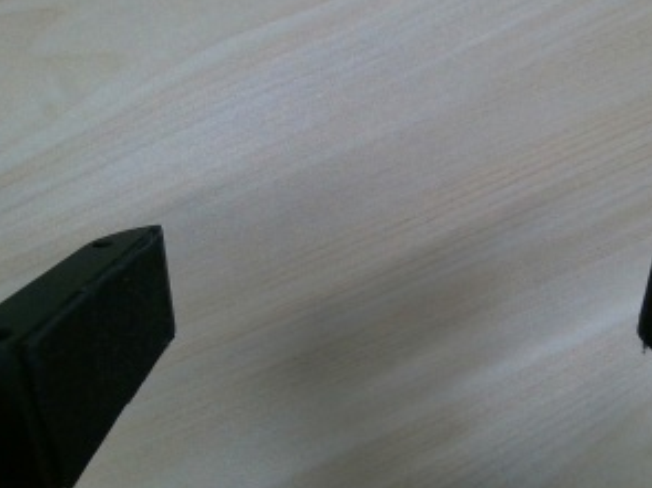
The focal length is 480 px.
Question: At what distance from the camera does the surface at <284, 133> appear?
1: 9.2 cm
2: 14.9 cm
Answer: 2

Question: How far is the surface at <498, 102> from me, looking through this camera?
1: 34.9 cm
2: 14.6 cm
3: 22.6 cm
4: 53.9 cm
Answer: 2

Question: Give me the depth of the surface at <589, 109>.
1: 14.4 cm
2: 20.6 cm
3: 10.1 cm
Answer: 1

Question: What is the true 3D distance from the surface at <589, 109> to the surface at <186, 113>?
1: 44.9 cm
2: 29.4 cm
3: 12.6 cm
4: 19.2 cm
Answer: 3

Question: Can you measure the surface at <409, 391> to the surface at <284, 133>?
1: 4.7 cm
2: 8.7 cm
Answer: 2

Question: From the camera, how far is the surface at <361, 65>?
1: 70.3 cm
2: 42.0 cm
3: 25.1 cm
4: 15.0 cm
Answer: 4

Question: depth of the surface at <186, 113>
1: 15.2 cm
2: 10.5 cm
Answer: 1

